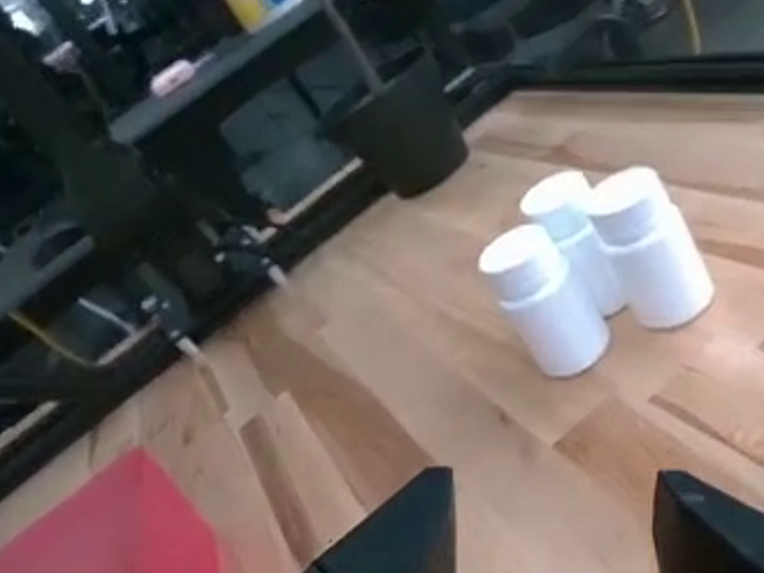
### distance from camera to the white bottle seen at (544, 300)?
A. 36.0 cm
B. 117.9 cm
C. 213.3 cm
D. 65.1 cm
A. 36.0 cm

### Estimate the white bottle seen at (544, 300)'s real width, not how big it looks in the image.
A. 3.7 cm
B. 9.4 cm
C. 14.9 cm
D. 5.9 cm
A. 3.7 cm

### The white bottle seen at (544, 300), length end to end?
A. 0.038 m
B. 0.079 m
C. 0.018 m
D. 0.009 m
B. 0.079 m

